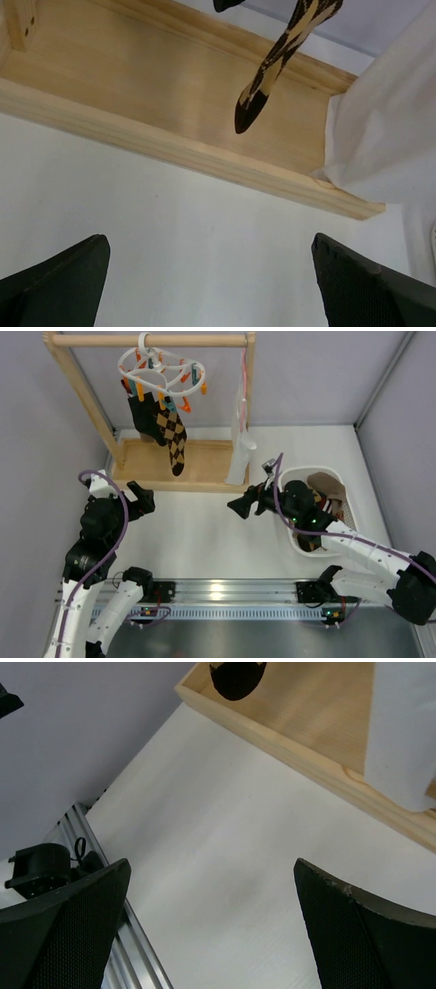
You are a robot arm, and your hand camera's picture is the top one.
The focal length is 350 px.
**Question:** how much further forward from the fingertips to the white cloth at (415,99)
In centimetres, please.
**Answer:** 30.5

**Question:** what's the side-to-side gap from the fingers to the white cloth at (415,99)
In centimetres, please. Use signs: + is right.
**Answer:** 26.7

